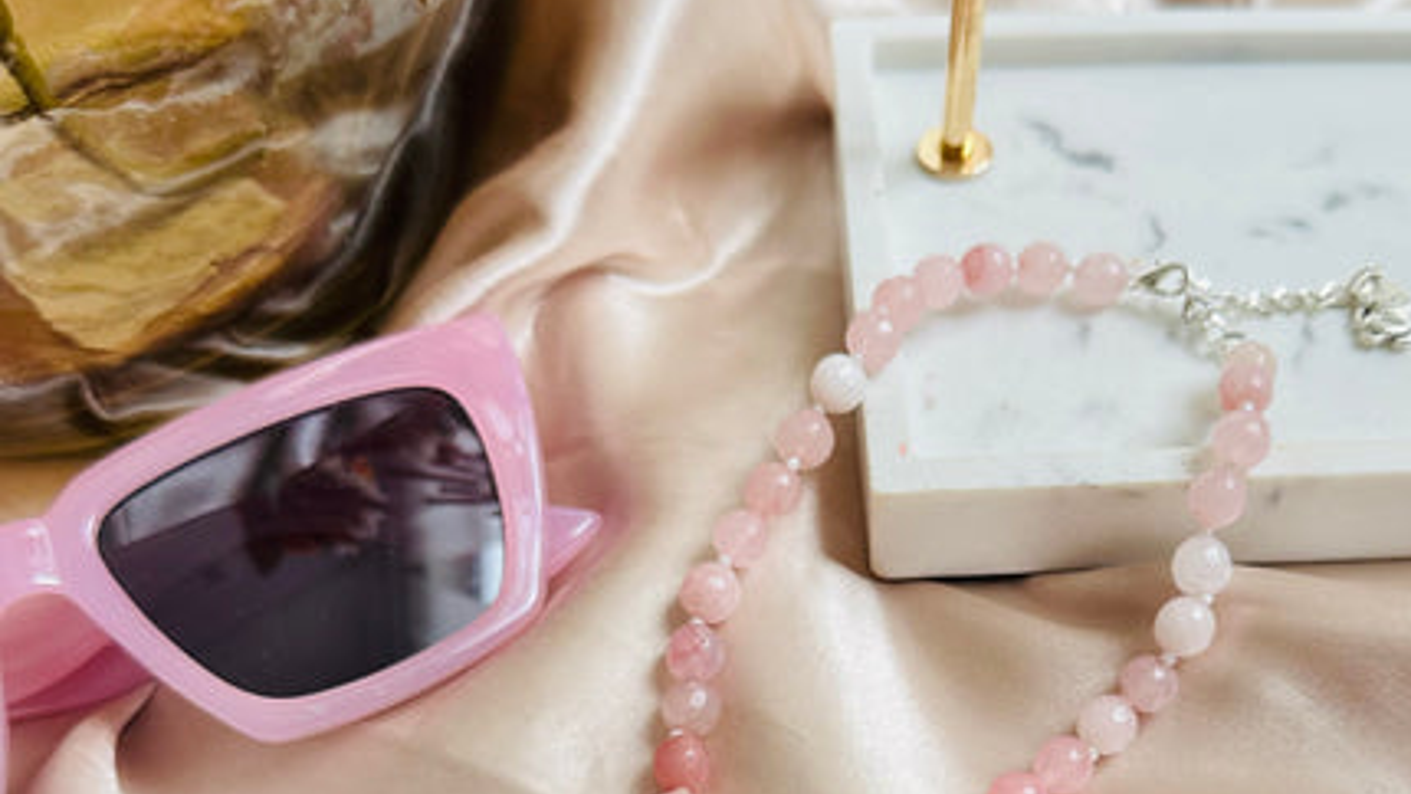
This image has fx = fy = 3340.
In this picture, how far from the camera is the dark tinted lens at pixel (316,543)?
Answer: approximately 17.3in
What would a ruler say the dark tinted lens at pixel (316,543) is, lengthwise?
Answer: approximately 1.9in
